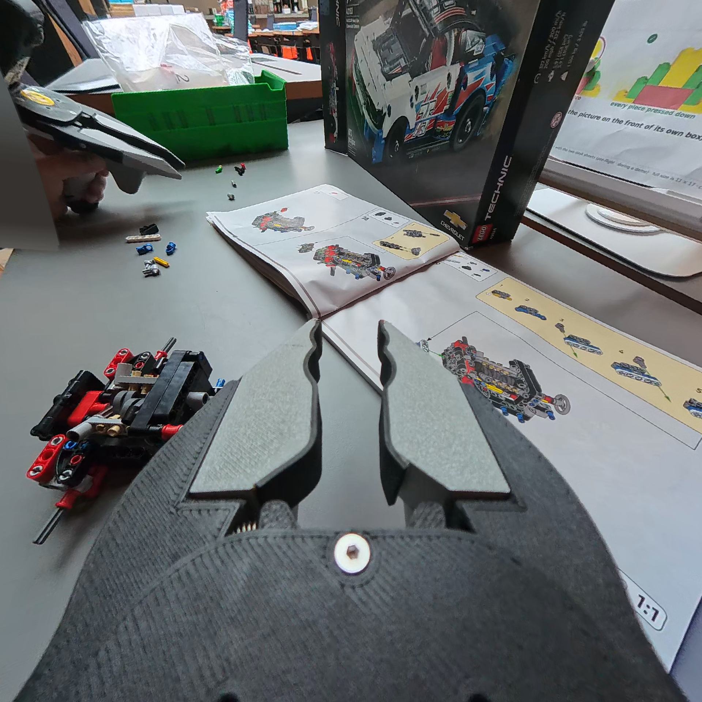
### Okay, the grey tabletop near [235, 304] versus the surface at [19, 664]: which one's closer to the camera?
the surface at [19, 664]

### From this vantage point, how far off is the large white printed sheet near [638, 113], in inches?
approx. 10.5 in

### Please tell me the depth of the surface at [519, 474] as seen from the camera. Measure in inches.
approx. 2.6 in

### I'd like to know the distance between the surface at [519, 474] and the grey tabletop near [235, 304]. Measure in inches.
approx. 10.5 in

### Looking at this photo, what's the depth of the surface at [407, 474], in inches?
approx. 2.7 in

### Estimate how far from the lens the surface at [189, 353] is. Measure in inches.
approx. 7.0 in

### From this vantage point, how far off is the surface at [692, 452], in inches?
approx. 6.9 in

